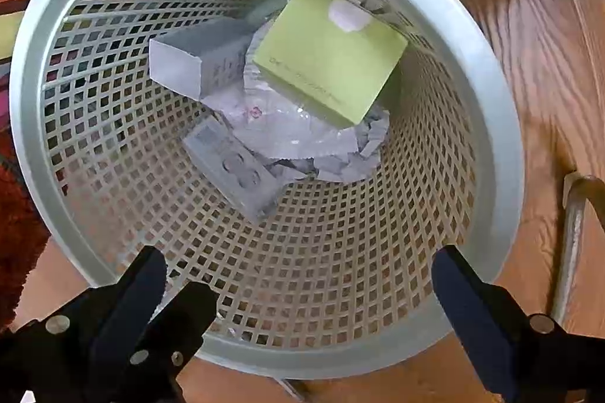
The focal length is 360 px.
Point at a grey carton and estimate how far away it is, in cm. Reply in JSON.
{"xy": [237, 170], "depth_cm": 27.0}
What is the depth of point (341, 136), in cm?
24.9
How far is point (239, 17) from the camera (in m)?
0.286
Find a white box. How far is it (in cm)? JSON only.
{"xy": [196, 58], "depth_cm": 21.4}
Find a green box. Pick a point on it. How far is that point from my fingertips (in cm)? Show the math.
Where the fingertips would meet: at (304, 250), depth ≈ 12.9 cm
Green box: at (331, 58), depth ≈ 15.2 cm
Forward = object depth − fingertip depth = 15.2 − 12.9 = 2.3 cm
Right of the fingertips ≈ 1.2 cm
Down from the fingertips ≈ -7.6 cm
Distance = √(forward² + right² + down²) = √(2.3² + 1.2² + (-7.6)²) = 8.0 cm
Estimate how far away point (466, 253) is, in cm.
13.3
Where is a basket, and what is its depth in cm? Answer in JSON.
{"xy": [495, 141], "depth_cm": 10.1}
